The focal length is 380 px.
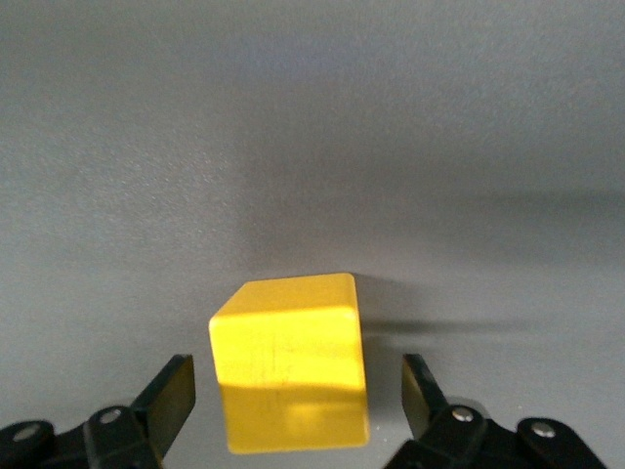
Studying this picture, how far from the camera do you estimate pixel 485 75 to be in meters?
0.155

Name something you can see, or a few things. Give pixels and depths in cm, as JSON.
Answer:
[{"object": "block", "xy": [289, 341], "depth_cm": 11.6}]

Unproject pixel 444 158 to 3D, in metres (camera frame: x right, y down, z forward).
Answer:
(0.055, -0.033, 0.160)

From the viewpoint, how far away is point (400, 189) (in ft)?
0.533

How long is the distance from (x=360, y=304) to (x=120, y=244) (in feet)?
0.371

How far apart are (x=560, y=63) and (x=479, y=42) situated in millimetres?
34

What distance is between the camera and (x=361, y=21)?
0.155 metres

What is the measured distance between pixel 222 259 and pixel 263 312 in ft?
0.196

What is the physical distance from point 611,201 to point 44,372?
0.271 metres

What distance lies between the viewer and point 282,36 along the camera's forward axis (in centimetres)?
15.7

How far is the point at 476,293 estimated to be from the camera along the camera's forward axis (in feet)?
0.546

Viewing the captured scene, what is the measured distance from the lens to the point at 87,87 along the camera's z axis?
164mm

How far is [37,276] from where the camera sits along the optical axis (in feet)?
0.579

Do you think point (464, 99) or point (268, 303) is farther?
point (464, 99)

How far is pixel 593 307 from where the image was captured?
16.5 centimetres

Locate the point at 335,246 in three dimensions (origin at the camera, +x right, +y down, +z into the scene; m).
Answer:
(0.009, 0.005, 0.167)

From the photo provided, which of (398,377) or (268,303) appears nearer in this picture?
(268,303)
